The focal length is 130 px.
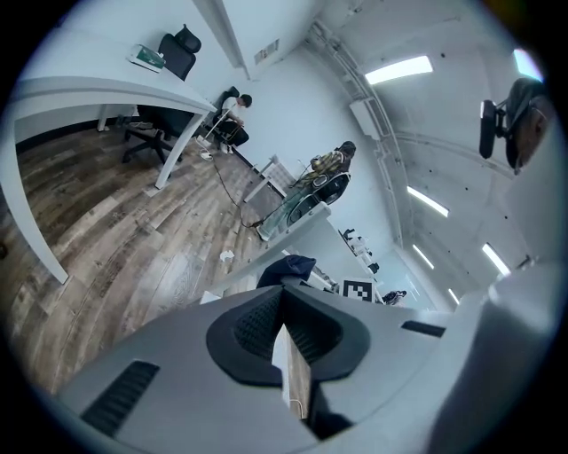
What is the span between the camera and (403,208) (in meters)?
3.590

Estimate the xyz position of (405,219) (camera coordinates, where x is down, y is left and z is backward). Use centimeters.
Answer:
(-13.6, -438.6, -379.5)

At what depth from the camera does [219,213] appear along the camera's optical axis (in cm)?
127.4

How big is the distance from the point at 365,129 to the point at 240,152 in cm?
304.2

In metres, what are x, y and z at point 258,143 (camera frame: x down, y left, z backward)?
(-1.846, 0.535, -2.795)

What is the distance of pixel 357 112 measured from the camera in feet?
7.458

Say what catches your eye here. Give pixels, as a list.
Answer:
- black office chair (179,47)
- white desk (107,90)

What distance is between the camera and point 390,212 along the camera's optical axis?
4.265 metres

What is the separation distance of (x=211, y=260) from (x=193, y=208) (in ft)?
1.598

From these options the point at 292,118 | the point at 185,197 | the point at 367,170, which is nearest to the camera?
the point at 185,197

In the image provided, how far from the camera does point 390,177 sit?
10.166 feet

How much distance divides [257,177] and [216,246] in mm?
2369

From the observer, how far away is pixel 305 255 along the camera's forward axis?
1.018ft

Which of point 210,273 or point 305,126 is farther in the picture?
point 305,126

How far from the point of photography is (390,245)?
5.324 metres

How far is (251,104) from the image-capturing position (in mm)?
2095

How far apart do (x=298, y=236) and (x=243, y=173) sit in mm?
2556

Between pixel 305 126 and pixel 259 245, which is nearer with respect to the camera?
pixel 259 245
